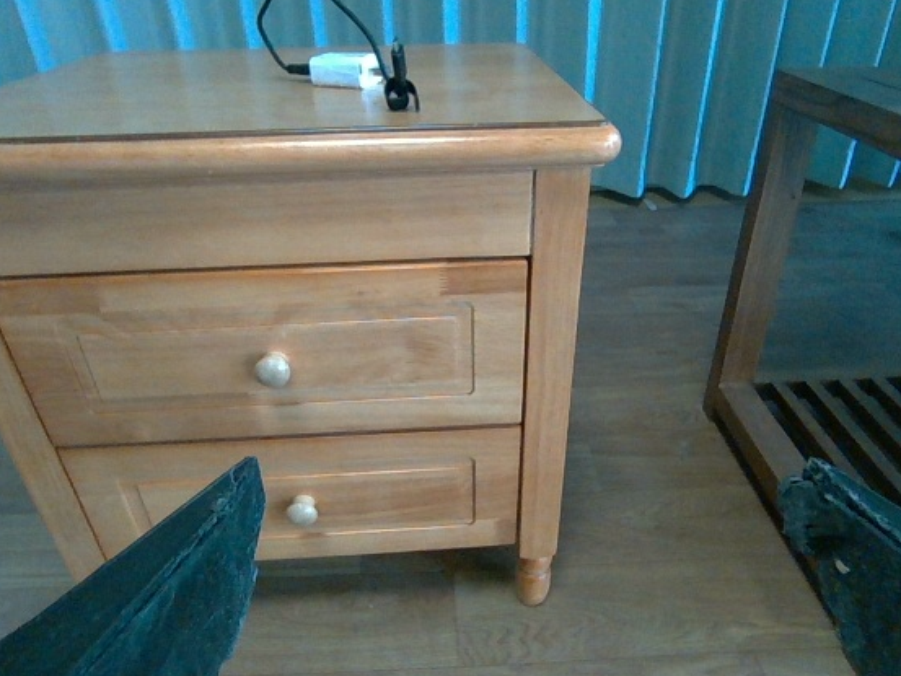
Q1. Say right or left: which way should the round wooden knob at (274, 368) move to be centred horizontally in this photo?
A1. Right.

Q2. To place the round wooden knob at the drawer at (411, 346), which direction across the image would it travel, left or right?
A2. Right.

